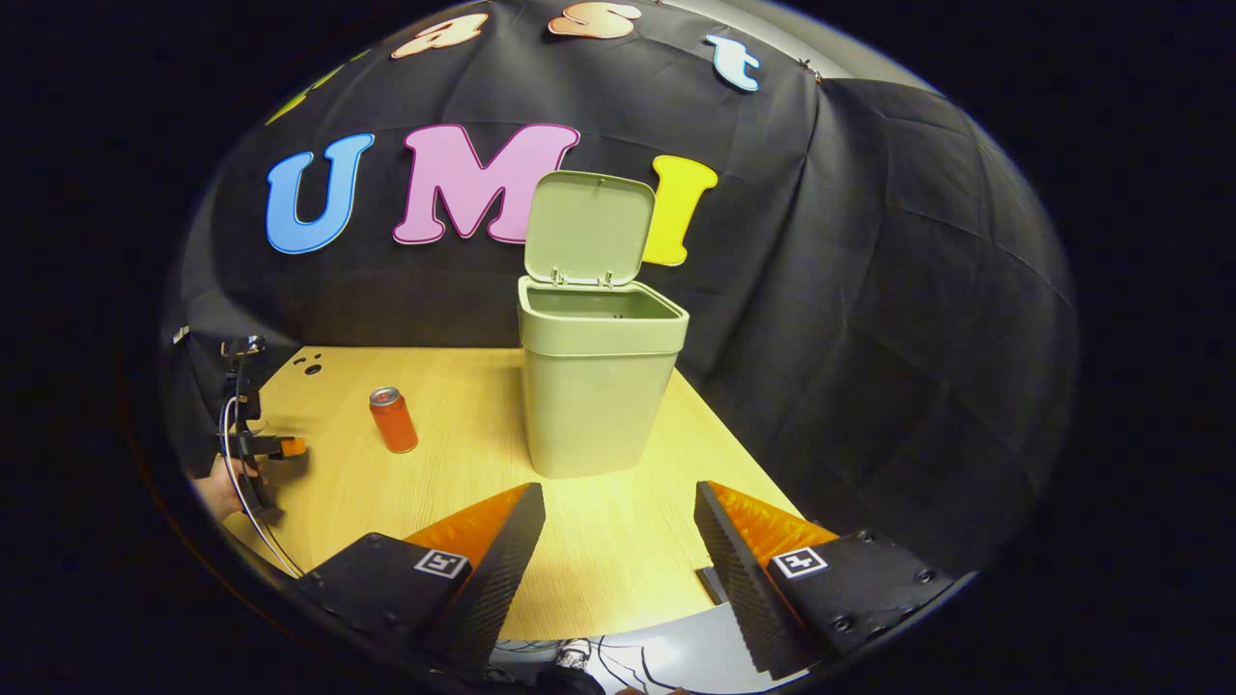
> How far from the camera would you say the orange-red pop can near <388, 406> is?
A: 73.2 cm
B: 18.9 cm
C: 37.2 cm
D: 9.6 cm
C
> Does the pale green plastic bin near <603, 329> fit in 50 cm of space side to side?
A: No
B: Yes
B
